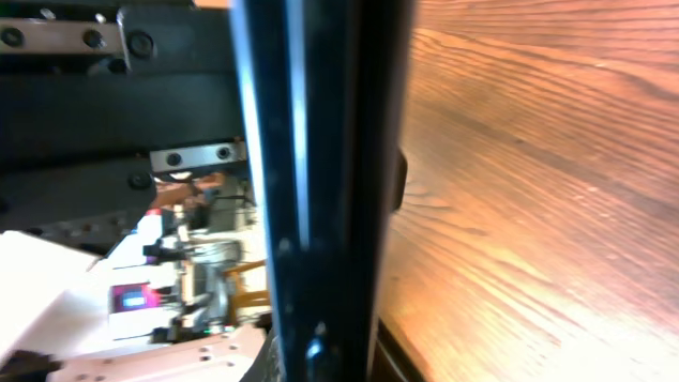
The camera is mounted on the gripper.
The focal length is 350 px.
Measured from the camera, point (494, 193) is 32.1 centimetres away.
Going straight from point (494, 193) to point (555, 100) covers 9.2 centimetres.
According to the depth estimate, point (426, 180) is 39.5 centimetres from the camera.
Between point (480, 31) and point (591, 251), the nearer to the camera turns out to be point (591, 251).
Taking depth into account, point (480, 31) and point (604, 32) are 10.7 centimetres apart.
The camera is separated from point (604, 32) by 24.1 centimetres.
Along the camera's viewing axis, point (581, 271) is 26.1 centimetres out.
